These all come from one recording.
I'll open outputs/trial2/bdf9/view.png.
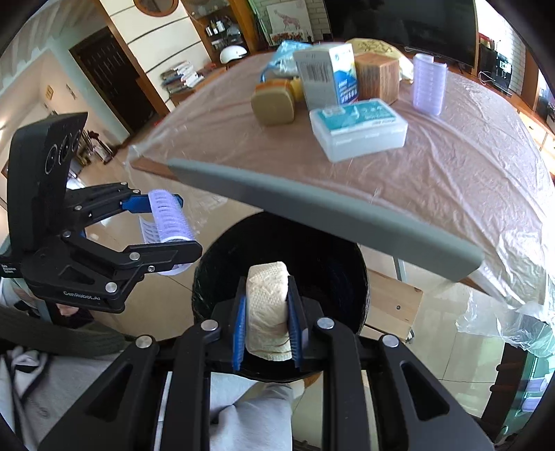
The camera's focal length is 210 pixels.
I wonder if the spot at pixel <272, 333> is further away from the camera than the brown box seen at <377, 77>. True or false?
False
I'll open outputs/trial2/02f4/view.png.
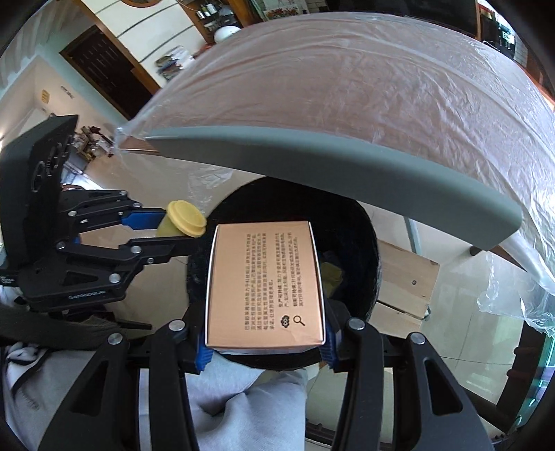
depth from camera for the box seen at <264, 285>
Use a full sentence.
The distance between the lens and the box seen at <264, 285> is 7.6 centimetres.
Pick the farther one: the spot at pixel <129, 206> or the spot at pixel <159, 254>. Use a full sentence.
Between the spot at pixel <129, 206> and the spot at pixel <159, 254>, the one lying at greater depth is the spot at pixel <129, 206>.
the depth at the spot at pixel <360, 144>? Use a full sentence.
From the viewpoint of this photo, the spot at pixel <360, 144> is 9.2 centimetres away.
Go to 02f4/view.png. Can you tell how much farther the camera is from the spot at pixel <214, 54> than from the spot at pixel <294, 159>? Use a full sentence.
The offset in depth of the spot at pixel <214, 54> relative to the spot at pixel <294, 159> is 15.4 centimetres.
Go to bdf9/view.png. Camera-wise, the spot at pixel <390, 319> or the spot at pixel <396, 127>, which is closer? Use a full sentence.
Comparing the spot at pixel <390, 319> and the spot at pixel <396, 127>, the smaller distance from the camera belongs to the spot at pixel <396, 127>.
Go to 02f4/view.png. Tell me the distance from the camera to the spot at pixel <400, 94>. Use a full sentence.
Relative to the camera, the spot at pixel <400, 94> sits at a depth of 10.6 centimetres.
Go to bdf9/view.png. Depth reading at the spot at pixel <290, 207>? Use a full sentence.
Judging by eye, the spot at pixel <290, 207> is 16.0 centimetres from the camera.
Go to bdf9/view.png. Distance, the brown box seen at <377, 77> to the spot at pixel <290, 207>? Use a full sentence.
The distance of the brown box seen at <377, 77> from the spot at pixel <290, 207> is about 17.6 centimetres.
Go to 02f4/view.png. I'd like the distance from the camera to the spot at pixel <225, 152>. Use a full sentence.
The picture puts the spot at pixel <225, 152> at a depth of 16.2 centimetres.
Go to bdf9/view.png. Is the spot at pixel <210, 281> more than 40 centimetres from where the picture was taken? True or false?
False
